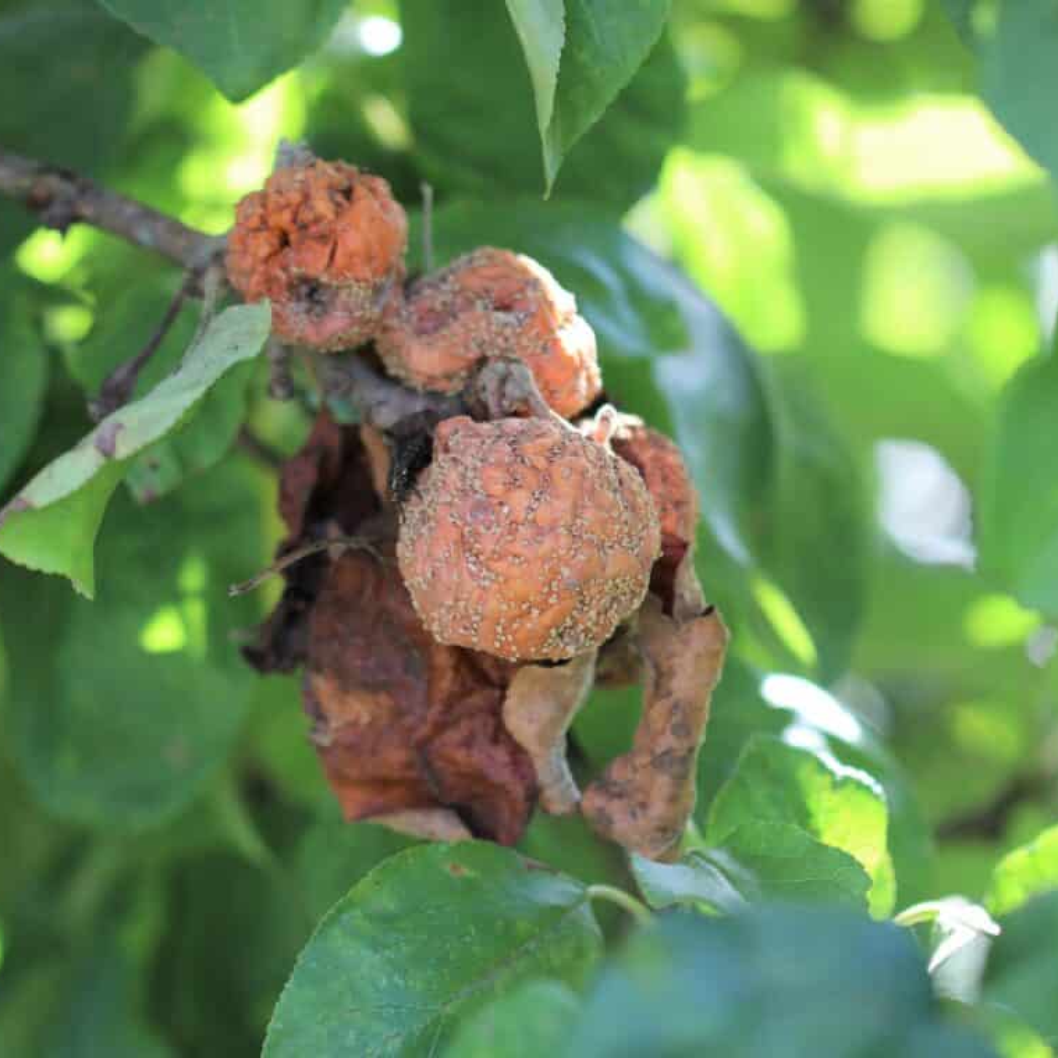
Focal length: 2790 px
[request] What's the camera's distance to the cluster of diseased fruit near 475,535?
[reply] 35.3 cm
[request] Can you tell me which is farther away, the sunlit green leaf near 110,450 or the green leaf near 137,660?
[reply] the green leaf
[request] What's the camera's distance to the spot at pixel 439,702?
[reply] 38.3 cm
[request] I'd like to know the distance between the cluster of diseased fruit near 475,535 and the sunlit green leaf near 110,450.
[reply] 4.8 cm
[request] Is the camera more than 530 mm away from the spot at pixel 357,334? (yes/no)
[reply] no
